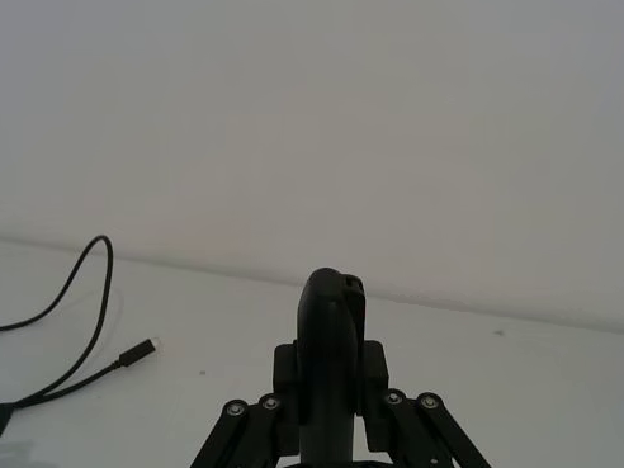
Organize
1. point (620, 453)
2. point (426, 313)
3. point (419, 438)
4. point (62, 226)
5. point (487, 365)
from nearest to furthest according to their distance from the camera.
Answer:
point (419, 438), point (620, 453), point (487, 365), point (426, 313), point (62, 226)

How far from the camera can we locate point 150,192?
1.969 ft

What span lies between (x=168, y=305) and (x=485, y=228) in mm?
359

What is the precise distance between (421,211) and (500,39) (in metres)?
0.18

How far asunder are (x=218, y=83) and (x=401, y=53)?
7.44 inches

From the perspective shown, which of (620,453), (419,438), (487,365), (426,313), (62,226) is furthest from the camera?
(62,226)

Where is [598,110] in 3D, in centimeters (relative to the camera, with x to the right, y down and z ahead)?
(27.1, -11.6, 47.5)

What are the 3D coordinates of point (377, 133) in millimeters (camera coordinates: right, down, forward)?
(67, -103, 521)

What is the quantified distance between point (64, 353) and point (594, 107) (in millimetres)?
560

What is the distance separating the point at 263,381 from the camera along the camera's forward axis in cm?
45.4

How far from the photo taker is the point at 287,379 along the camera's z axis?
155mm

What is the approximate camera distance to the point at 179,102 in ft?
1.79

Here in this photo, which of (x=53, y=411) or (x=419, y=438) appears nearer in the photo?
(x=419, y=438)

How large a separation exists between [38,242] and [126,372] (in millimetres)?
300

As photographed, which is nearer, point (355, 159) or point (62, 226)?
point (355, 159)

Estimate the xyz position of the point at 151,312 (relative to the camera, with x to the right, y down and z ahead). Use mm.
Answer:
(-174, 86, 537)

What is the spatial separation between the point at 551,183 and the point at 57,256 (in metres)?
0.58

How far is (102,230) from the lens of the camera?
63.6cm

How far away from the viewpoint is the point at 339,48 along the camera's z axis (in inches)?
19.38

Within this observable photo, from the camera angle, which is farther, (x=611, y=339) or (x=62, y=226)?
(x=62, y=226)

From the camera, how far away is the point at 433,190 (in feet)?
1.76

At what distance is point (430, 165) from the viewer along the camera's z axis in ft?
1.73

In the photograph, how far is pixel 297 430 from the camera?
0.15 metres
